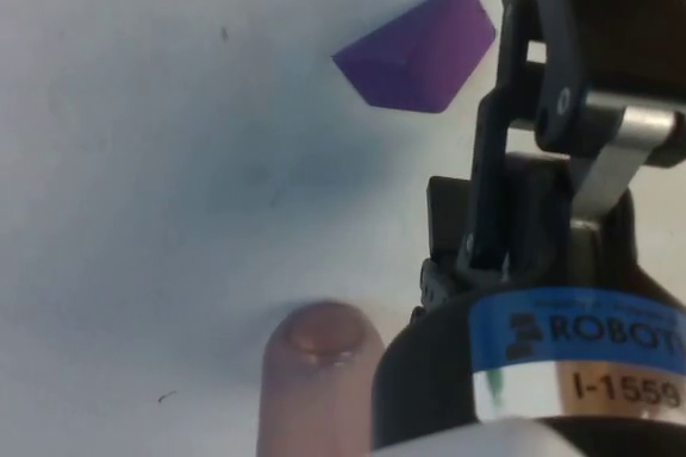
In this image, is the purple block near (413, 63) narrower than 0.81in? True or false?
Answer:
false
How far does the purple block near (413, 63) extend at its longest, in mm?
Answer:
approx. 57mm
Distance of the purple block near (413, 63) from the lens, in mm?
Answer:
approx. 249mm
